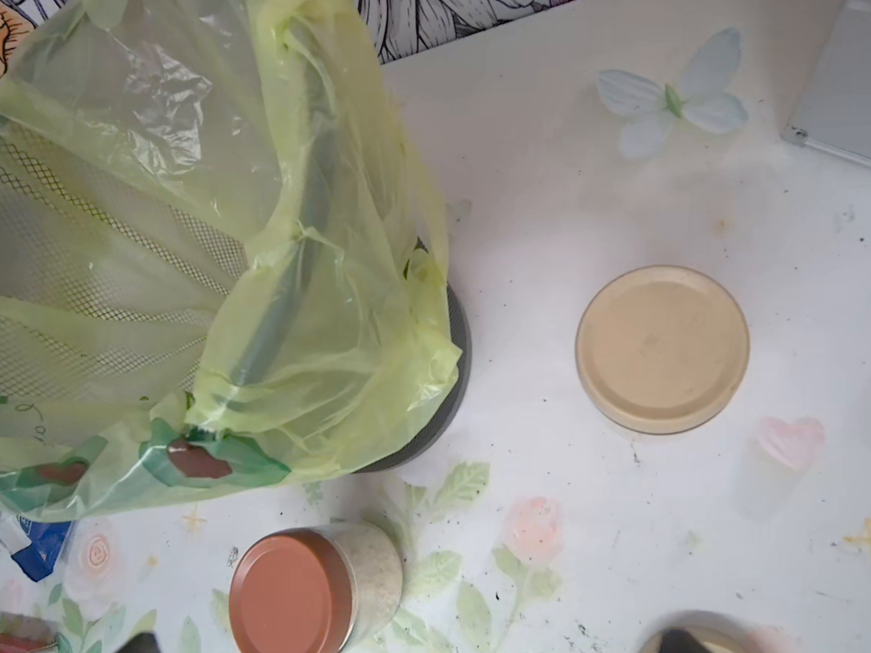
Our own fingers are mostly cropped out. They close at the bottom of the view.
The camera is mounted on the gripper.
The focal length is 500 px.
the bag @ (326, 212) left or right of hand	left
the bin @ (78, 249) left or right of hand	left
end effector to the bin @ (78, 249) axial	25.0 cm
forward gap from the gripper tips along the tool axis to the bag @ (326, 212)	10.6 cm
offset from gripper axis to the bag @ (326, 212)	left: 2.9 cm / up: 5.7 cm
